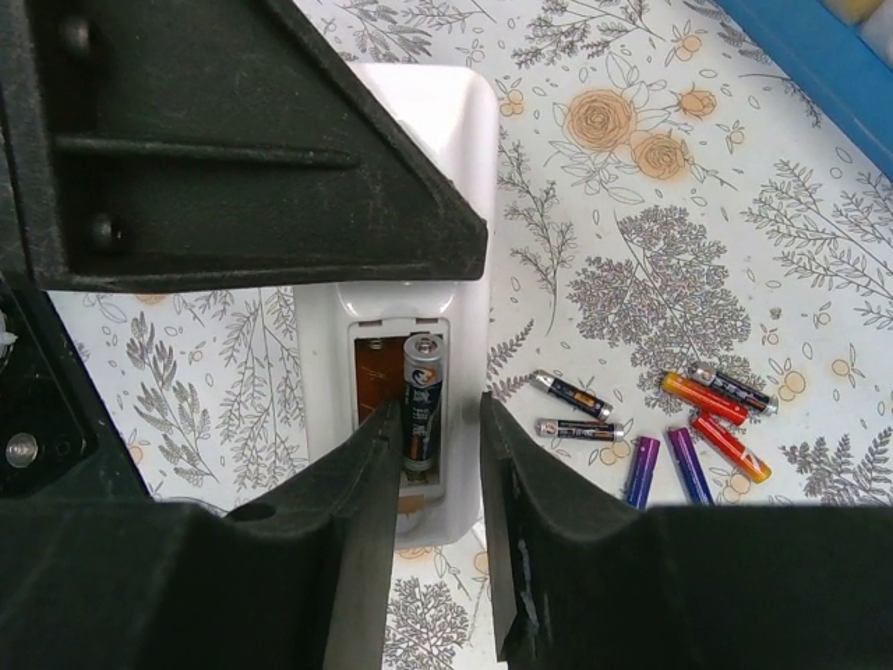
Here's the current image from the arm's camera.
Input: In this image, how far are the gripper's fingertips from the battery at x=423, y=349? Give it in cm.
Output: roughly 2.4 centimetres
